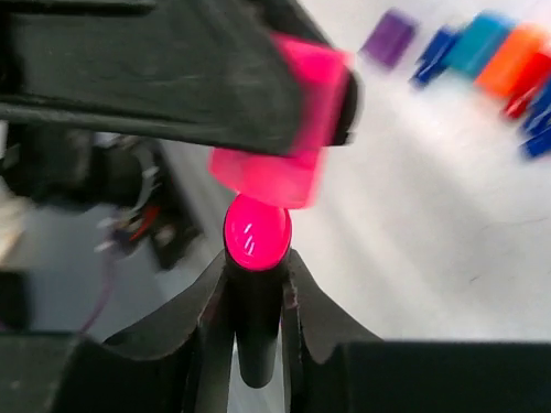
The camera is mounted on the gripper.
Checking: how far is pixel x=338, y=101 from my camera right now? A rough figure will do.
Somewhere near 8 cm.
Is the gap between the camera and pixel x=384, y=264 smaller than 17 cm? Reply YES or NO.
NO.
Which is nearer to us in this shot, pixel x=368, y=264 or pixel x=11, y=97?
Pixel x=11, y=97 is in front.
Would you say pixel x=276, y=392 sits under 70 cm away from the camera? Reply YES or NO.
YES.
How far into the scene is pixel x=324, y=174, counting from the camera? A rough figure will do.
Around 30 cm.
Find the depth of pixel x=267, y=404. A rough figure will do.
Somewhere near 31 cm.
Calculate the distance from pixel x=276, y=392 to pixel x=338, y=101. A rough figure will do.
Just about 27 cm.
